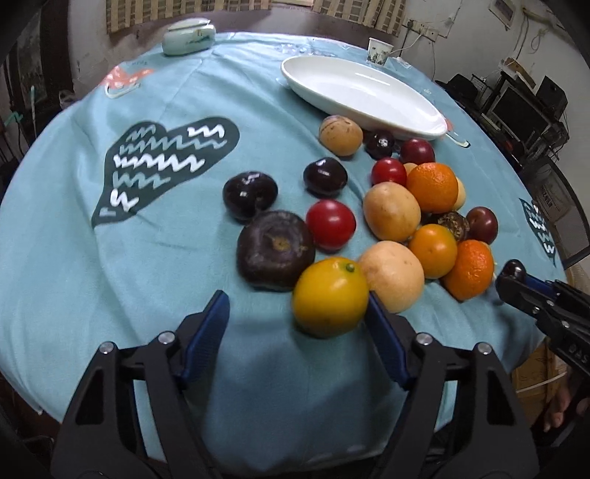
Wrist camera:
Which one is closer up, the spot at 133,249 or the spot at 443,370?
the spot at 443,370

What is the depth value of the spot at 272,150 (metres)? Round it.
around 0.19 m

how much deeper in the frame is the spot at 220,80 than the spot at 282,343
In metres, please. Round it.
around 0.16 m

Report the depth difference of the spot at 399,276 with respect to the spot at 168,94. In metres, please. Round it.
around -0.12 m

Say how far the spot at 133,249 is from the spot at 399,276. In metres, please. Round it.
around 0.17 m

